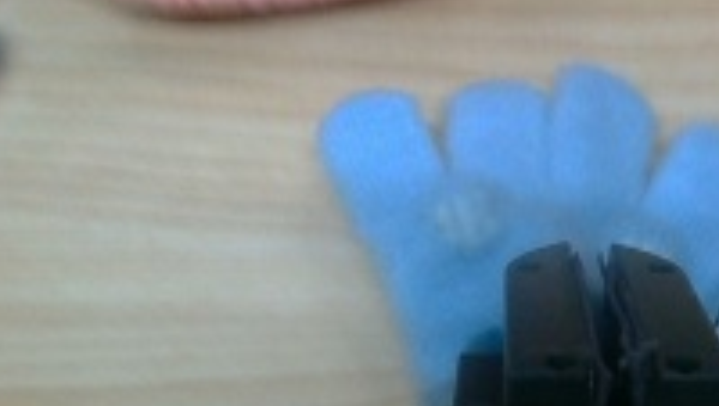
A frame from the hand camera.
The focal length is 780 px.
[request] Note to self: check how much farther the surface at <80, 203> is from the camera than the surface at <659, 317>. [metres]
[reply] Around 0.085 metres deeper.
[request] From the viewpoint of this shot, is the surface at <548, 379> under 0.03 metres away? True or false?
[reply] false
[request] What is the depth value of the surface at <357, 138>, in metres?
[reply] I'd say 0.149 metres.
